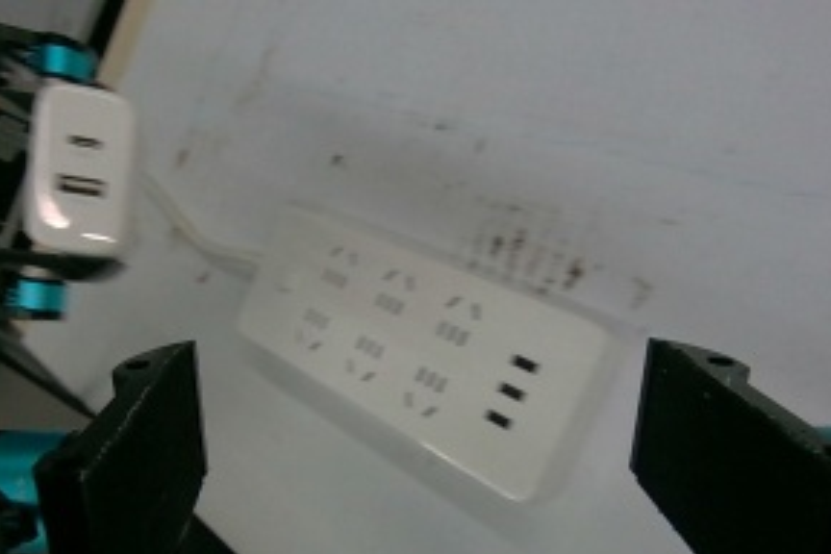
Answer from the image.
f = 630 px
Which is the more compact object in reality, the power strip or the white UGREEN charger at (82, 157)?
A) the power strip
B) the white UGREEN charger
B
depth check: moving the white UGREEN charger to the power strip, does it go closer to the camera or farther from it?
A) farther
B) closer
A
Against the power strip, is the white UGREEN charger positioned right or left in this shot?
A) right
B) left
B
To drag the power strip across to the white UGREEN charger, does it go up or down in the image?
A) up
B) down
A
